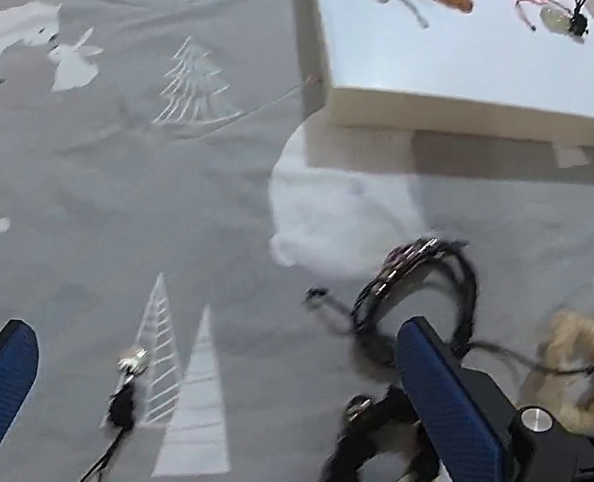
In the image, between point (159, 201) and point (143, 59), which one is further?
point (143, 59)

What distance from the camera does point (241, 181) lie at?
0.832 ft

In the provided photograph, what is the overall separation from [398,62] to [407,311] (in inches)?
7.04

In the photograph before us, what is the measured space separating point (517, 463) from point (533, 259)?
20.9 centimetres

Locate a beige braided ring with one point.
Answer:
(587, 369)

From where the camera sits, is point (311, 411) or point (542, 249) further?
point (542, 249)

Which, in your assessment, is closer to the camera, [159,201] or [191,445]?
[191,445]

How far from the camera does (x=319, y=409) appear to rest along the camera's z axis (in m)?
0.21

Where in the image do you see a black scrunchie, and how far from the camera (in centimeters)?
[378, 477], 19.5 centimeters

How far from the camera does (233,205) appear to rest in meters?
0.25

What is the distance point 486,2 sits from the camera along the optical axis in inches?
14.05

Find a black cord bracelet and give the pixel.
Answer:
(419, 298)

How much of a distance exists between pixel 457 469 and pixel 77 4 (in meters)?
0.40

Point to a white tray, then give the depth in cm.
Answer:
[498,108], 25.6 cm

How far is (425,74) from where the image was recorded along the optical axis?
30.4cm

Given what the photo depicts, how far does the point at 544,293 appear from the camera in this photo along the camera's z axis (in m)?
0.24

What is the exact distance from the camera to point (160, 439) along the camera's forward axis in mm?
192

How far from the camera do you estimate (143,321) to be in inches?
8.44

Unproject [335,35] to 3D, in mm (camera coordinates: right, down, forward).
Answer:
(32, -148, 313)

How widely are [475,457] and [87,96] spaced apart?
0.29 meters

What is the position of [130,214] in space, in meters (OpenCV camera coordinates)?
(-0.089, -0.014, 0.238)
